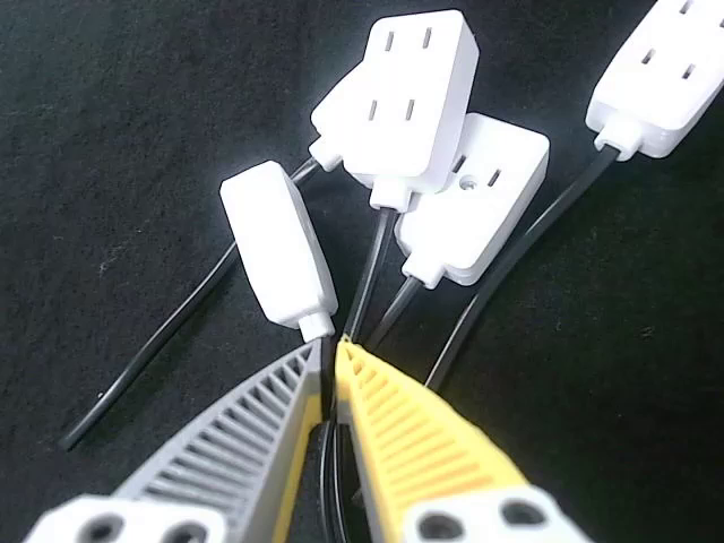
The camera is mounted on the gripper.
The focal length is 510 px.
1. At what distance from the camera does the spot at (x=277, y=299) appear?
15.5cm
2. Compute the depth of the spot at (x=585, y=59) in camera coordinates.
18.6cm
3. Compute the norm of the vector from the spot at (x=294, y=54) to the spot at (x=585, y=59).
11.5cm
